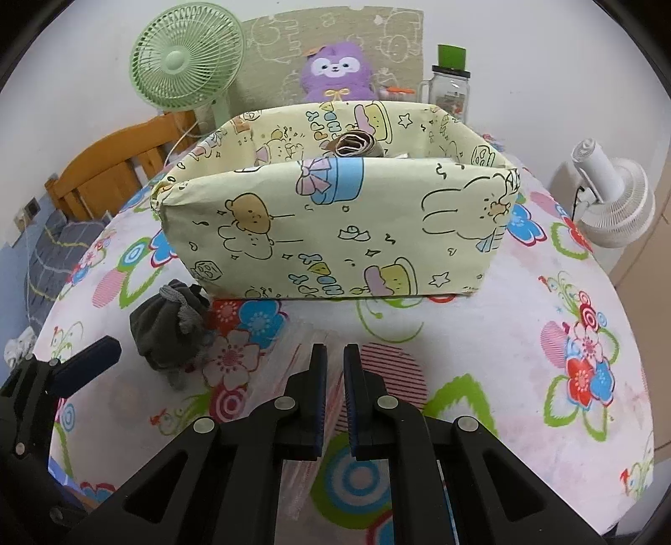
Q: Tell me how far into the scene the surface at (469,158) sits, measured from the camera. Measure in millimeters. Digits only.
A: 132
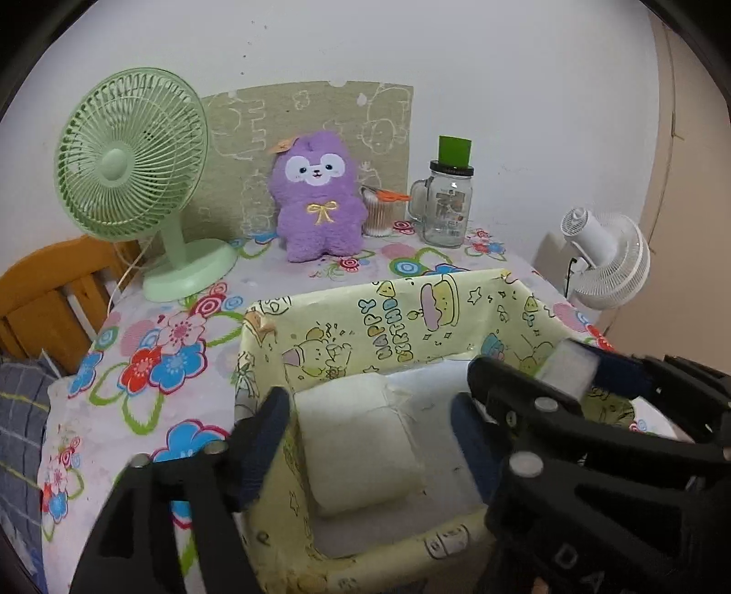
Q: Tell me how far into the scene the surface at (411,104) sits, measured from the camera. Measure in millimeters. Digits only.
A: 403
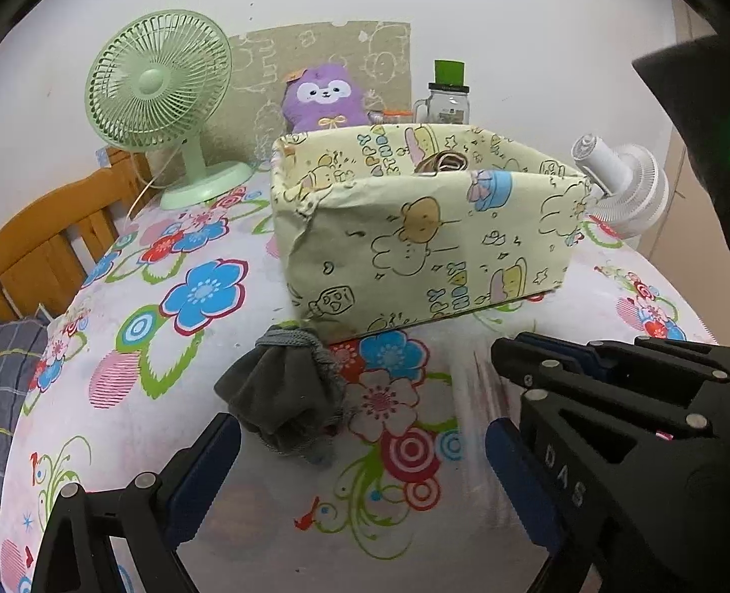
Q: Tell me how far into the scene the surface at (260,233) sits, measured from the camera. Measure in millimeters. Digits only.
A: 305
